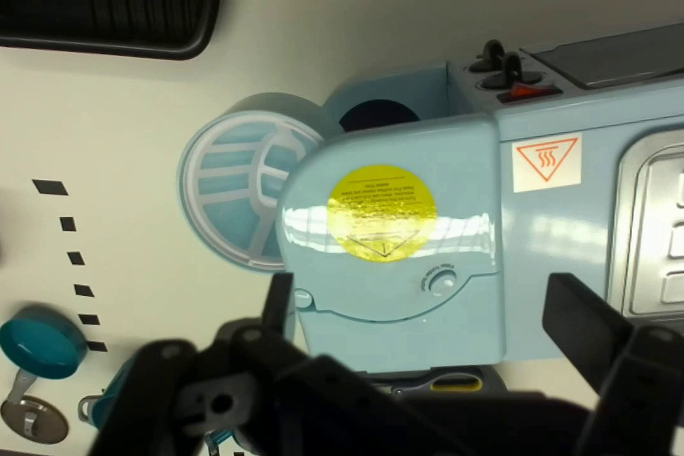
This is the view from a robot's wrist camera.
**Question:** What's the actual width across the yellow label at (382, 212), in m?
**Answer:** 0.065 meters

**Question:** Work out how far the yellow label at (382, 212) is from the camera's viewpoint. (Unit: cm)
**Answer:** 27.7 centimeters

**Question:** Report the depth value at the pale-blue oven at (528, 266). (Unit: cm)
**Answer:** 29.0 centimeters

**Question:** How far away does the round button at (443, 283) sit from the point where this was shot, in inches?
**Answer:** 11.5 inches

